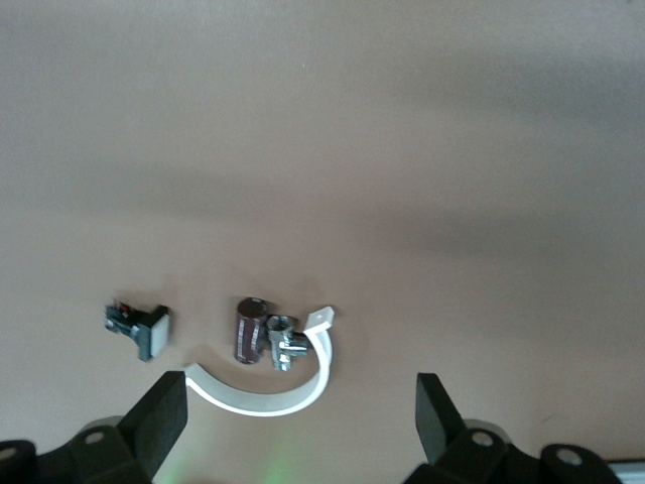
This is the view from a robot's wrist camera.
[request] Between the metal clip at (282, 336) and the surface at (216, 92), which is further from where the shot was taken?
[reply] the metal clip at (282, 336)
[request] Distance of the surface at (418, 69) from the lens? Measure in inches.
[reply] 10.5 in
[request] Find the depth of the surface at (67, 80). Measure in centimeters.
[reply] 29.4 cm
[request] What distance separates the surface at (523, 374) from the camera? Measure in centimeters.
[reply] 38.9 cm
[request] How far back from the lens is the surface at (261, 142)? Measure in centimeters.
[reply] 30.2 cm
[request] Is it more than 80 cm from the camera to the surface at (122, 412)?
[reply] no
